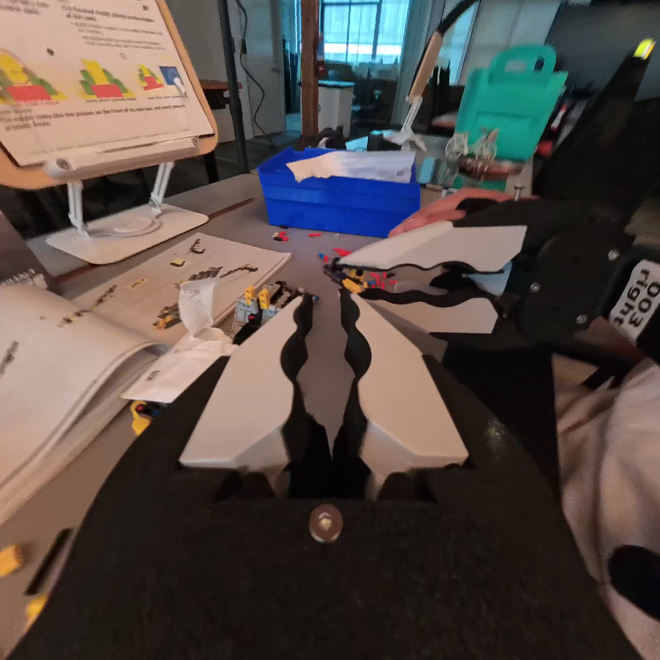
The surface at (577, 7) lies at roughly 163.0 inches from the camera.
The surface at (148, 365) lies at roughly 10.2 inches from the camera.
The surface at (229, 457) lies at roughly 2.5 inches from the camera.
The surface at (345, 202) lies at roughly 19.3 inches from the camera.
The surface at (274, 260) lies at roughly 17.4 inches from the camera.
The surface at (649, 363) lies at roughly 9.6 inches from the camera.
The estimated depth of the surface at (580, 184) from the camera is 37.7 inches.
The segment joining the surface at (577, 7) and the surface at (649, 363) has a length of 279.5 inches.
